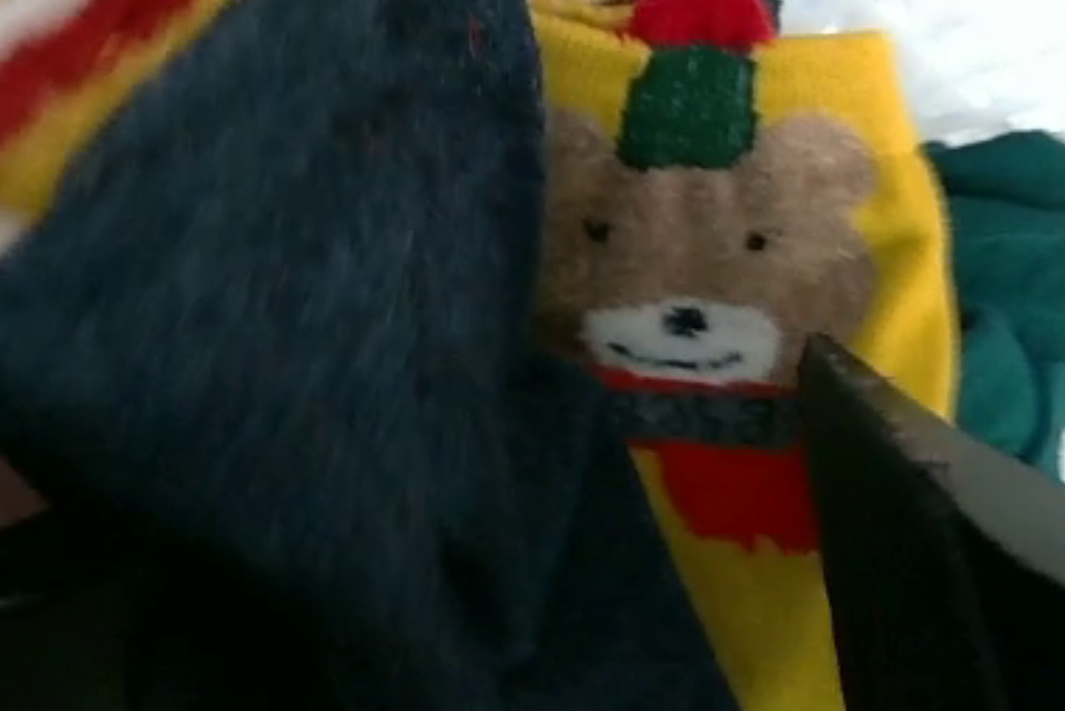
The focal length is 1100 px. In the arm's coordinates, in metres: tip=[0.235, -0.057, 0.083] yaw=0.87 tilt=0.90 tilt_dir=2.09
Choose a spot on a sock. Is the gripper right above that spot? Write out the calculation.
Sock: at (743, 203)
Where the gripper would land: (579, 361)
Error right in the image ≈ 0.020 m
Error up in the image ≈ 0.021 m
Image right, in the arm's axes = (cos(yaw), sin(yaw)) = (cos(0.87), sin(0.87)) = (0.645, 0.764)
Image up, in the arm's axes = (-sin(yaw), cos(yaw)) = (-0.764, 0.645)
Move = error right × image right + error up × image up = 0.020 × (0.645, 0.764) + 0.021 × (-0.764, 0.645) = (-0.003, 0.029) m
New position = tip + move = (0.235, -0.057) + (-0.003, 0.029) = (0.232, -0.028) m
Length of the move = √((-0.003)² + 0.029²) = 0.029 m
Lined up (within 0.02 m)? 0.029 ≥ 0.02, so no
